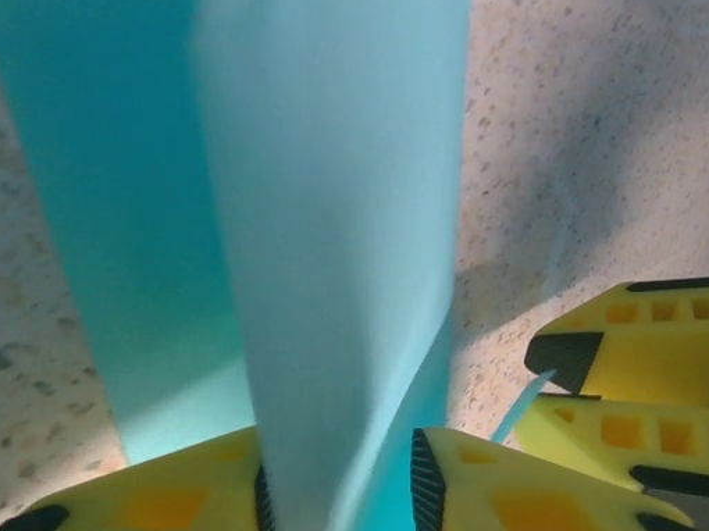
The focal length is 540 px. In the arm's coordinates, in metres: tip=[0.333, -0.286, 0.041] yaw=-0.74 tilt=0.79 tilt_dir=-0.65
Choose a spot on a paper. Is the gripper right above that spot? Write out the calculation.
Paper: pixel (298, 71)
Spot straight below the gripper: (251, 376)
Offset right in the image ≈ 0.014 m
Offset up in the image ≈ 0.060 m
Image right, in the arm's axes = (cos(yaw), sin(yaw)) = (cos(-0.74), sin(-0.74)) = (0.738, -0.674)
Image up, in the arm's axes = (-sin(yaw), cos(yaw)) = (0.674, 0.738)
Move = offset right · image right + offset up · image up = 0.014 · (0.738, -0.674) + 0.060 · (0.674, 0.738) = (0.051, 0.035) m
New position = tip + move = (0.333, -0.286) + (0.051, 0.035) = (0.384, -0.251) m
Length of the move = √(0.051² + 0.035²) = 0.062 m
Lined up (within 0.02 m)? 0.062 ≥ 0.02, so no
